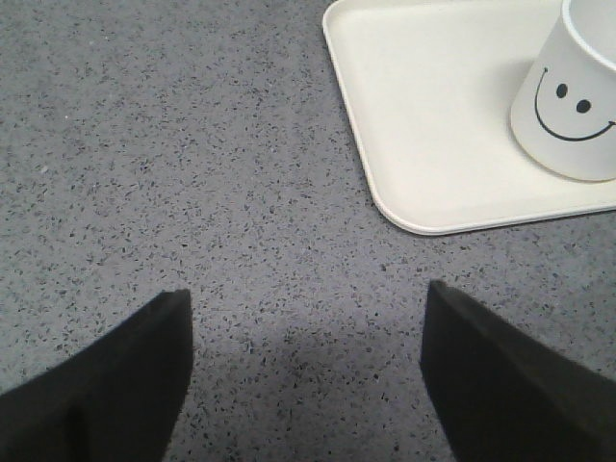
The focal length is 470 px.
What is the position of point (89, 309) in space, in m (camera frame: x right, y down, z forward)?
(-0.116, 0.053, 0.252)

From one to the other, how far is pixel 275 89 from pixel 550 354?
0.293 m

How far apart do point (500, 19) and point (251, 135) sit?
0.767 feet

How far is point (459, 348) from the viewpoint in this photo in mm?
96

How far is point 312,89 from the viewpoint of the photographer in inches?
13.58

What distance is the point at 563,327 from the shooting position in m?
0.258

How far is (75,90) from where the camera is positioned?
0.334m

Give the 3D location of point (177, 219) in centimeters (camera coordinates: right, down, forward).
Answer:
(-7.9, 0.6, 28.3)

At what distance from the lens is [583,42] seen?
24.1cm

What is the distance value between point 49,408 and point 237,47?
33.6 centimetres

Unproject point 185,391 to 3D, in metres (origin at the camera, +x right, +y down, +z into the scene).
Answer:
(-0.028, 0.041, 0.108)

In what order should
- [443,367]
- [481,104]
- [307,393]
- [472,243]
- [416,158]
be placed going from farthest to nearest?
[481,104]
[416,158]
[472,243]
[307,393]
[443,367]

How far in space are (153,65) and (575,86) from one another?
27.7 cm

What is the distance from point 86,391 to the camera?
0.070m

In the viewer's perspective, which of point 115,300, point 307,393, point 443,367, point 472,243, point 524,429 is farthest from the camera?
point 472,243

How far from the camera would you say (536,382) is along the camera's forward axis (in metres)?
0.072

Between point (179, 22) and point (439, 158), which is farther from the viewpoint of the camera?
point (179, 22)

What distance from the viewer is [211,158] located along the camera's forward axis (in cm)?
30.8

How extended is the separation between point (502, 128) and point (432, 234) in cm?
10.7

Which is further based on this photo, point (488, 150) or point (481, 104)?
point (481, 104)

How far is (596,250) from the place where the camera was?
283mm

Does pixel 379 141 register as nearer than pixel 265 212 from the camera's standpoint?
No

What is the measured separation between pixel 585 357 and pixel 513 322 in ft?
0.127
